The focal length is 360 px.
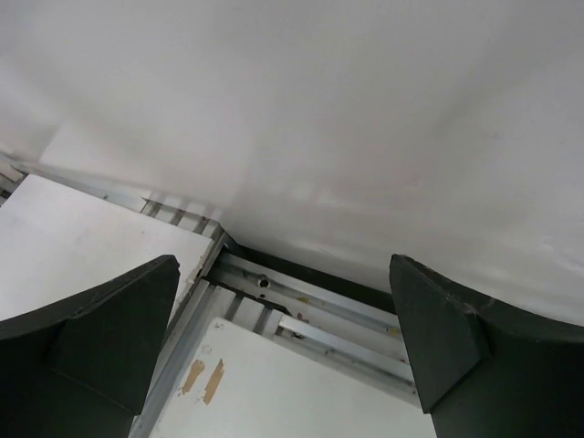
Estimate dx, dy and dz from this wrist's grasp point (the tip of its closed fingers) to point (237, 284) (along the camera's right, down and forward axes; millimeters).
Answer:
(-48, 41, 192)

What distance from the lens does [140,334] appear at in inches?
4.57

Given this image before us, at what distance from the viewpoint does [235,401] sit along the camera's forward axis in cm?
26.2

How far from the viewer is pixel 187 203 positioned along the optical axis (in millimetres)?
337

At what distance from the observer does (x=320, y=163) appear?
188 millimetres

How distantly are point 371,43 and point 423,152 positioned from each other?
5.3 cm

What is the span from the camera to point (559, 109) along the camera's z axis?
10.7 centimetres

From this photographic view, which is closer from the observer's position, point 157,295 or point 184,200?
point 157,295

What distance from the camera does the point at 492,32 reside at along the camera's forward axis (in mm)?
96

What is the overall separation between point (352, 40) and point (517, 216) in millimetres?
107

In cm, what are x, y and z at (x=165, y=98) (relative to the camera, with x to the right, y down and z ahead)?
(-7.0, -6.9, 19.4)

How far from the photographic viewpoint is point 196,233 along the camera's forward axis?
0.343 meters

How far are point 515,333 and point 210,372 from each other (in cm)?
25.3

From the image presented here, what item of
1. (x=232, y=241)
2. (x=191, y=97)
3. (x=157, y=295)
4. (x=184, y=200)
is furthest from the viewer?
(x=232, y=241)

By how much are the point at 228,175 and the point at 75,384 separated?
181 mm

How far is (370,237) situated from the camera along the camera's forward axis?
0.791 ft

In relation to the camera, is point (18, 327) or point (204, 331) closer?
point (18, 327)

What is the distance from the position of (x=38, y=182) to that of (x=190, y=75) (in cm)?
36.0

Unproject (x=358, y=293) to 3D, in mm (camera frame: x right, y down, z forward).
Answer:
(59, 64, 333)

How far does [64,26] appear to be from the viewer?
0.567 ft

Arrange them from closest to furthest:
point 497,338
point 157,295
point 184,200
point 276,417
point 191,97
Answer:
point 497,338
point 157,295
point 191,97
point 276,417
point 184,200

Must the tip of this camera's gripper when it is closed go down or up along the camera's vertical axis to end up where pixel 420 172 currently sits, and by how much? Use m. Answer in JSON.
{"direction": "up", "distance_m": 0.040}

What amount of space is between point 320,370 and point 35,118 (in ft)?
1.049

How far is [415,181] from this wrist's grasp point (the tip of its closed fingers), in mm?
74

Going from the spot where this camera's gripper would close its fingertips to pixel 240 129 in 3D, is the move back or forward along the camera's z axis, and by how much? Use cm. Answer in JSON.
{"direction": "forward", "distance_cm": 4.2}

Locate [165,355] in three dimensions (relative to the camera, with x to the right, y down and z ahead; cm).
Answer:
(-10.7, 10.9, 29.4)

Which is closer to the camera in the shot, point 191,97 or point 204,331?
point 191,97
